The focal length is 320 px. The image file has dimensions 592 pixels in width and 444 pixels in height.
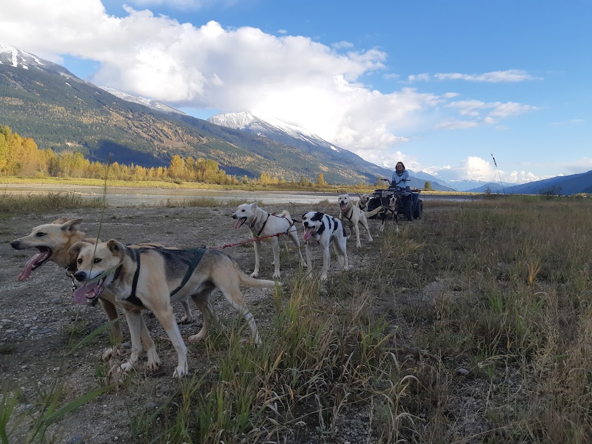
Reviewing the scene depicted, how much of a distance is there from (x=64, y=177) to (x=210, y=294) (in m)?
82.4

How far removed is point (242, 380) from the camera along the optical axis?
2424 millimetres

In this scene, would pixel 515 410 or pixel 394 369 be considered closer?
pixel 515 410

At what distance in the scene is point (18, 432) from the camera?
7.59 ft

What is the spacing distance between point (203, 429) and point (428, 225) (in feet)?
40.0

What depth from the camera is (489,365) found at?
10.2ft

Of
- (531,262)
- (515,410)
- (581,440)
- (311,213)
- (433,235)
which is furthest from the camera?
(433,235)

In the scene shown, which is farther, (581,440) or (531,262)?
(531,262)

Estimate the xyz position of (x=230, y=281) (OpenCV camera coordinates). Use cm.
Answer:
(-72, 65, 352)

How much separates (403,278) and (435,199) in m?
31.1

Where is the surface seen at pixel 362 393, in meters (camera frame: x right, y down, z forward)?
(0.56, 1.45, 2.72)

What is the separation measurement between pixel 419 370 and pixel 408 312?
144 cm

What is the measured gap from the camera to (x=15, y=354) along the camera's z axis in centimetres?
334

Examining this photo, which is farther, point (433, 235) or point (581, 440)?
point (433, 235)

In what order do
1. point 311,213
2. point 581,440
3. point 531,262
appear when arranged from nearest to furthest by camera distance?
point 581,440
point 531,262
point 311,213

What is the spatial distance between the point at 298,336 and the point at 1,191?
3198 centimetres

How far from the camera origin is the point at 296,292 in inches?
143

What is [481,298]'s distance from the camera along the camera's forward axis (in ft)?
15.5

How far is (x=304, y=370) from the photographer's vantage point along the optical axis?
2.67 metres

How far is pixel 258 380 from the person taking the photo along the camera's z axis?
2.56m

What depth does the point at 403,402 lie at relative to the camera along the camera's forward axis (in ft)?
8.54

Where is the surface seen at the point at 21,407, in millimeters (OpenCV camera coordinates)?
(-2178, 1468, 2555)

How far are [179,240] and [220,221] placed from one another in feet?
13.8
